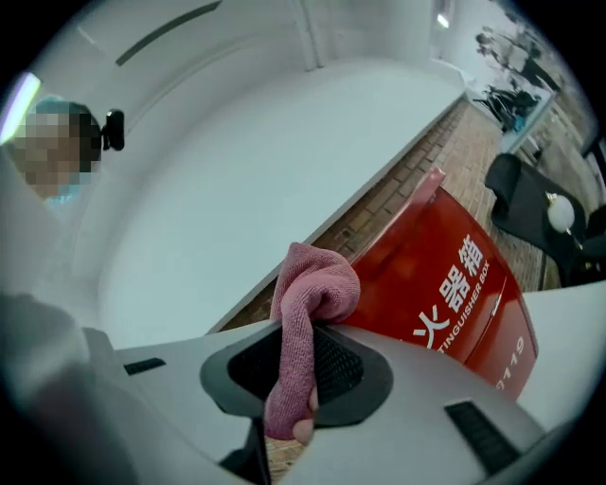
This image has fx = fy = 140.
How far is the surface at <380, 174> away from the surface at <351, 198>? 0.186 metres
How far is the surface at <217, 291> away from the surface at <233, 191>? 0.399 metres
How far is the surface at <301, 374> away from the surface at <408, 234>? 0.176 metres
What distance is the surface at <217, 291> from the camera at? 0.451 metres
Looking at this photo, is the surface at <301, 374> or the surface at <380, 174> farther from where the picture was taken? the surface at <380, 174>
